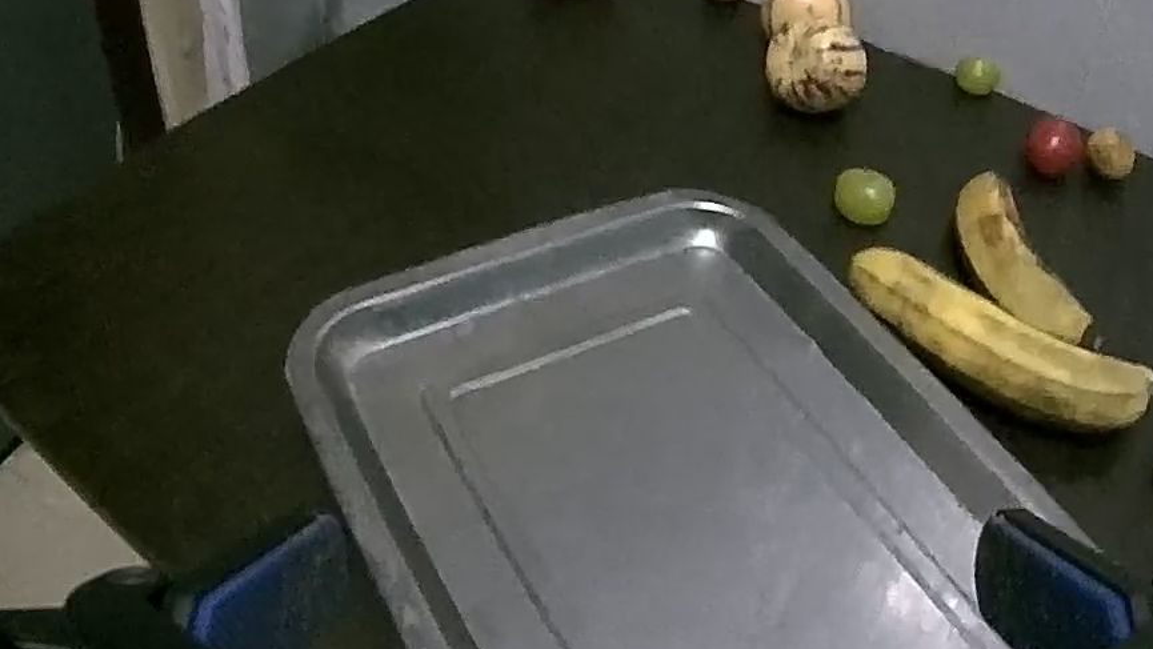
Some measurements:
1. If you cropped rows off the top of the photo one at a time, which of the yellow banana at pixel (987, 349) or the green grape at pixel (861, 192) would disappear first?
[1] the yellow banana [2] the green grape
2
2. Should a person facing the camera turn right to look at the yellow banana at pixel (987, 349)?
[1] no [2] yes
1
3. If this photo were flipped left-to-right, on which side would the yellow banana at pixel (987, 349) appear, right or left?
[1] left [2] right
1
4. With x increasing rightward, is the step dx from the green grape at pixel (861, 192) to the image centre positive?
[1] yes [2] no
2
